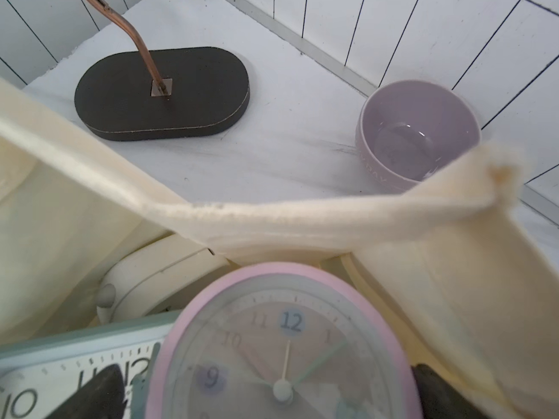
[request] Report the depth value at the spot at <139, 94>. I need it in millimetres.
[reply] The depth of the spot at <139, 94> is 355 mm.
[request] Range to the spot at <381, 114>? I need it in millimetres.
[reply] In camera coordinates, the spot at <381, 114> has a depth of 324 mm.
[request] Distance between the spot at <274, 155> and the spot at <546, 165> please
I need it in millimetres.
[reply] A straight line from the spot at <274, 155> to the spot at <546, 165> would be 297 mm long.
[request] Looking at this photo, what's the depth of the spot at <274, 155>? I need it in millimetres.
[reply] Measured from the camera, the spot at <274, 155> is 348 mm away.
